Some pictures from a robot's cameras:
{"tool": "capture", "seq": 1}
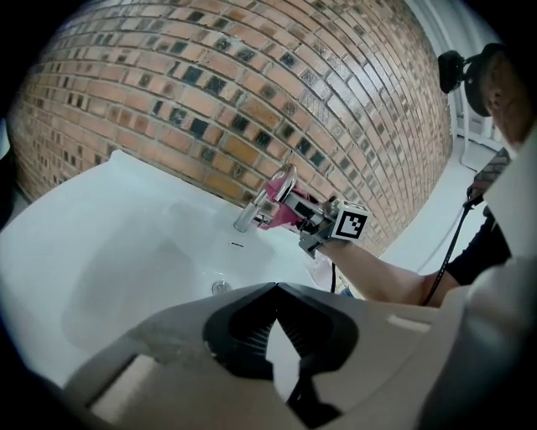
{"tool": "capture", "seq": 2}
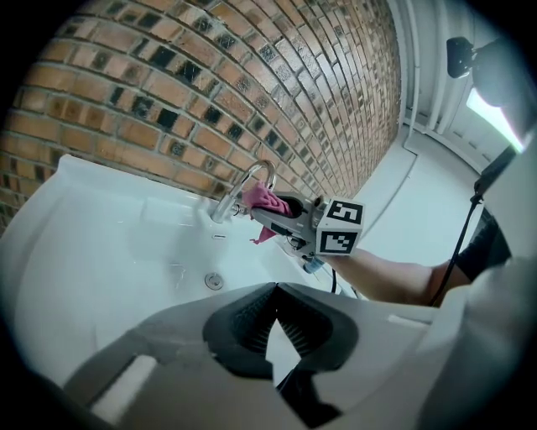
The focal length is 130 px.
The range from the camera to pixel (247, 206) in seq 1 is 373 mm.
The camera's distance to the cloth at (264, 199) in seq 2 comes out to 231 mm.
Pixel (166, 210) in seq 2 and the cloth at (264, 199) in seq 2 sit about 287 mm from each other.
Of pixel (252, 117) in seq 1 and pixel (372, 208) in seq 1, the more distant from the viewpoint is pixel (372, 208) in seq 1.
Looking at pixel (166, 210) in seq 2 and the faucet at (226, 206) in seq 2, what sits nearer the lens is pixel (166, 210) in seq 2.
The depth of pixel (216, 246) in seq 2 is 366 mm.
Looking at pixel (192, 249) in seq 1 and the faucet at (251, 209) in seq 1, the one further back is the faucet at (251, 209) in seq 1.
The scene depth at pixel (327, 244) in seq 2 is 189 mm.
